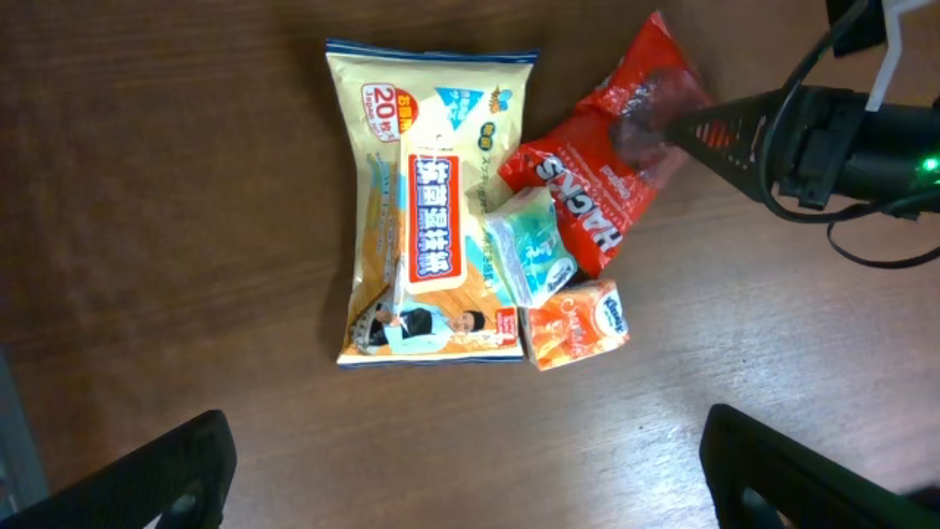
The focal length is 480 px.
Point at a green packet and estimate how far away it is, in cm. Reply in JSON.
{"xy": [536, 262], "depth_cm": 32.2}
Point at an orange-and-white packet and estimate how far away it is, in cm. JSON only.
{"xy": [576, 329], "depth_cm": 35.3}
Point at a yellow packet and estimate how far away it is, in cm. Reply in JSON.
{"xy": [429, 103], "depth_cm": 29.7}
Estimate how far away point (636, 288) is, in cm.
39.3
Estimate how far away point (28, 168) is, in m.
0.310
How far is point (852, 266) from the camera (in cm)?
42.8
